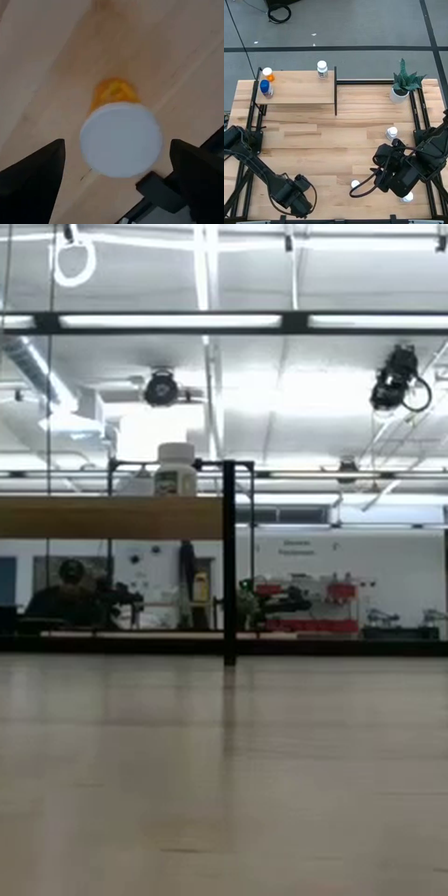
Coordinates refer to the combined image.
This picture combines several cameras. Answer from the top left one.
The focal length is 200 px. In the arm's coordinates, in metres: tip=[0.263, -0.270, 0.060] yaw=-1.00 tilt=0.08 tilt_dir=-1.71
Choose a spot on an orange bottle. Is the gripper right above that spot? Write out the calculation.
Orange bottle: at (116, 133)
Spot straight below the gripper: (120, 146)
Gap right in the picture ≈ -0.002 m
Gap up in the picture ≈ 0.007 m
Picture right, in the arm's axes = (cos(yaw), sin(yaw)) = (cos(-1.00), sin(-1.00)) = (0.540, -0.841)
Picture up, in the arm's axes = (-sin(yaw), cos(yaw)) = (0.841, 0.540)
Move = gap right × picture right + gap up × picture up = -0.002 × (0.540, -0.841) + 0.007 × (0.841, 0.540) = (0.005, 0.005) m
New position = tip + move = (0.263, -0.270) + (0.005, 0.005) = (0.268, -0.265) m
Length of the move = √(0.005² + 0.005²) = 0.007 m
Lined up (within 0.02 m)? 0.007 < 0.02, so yes
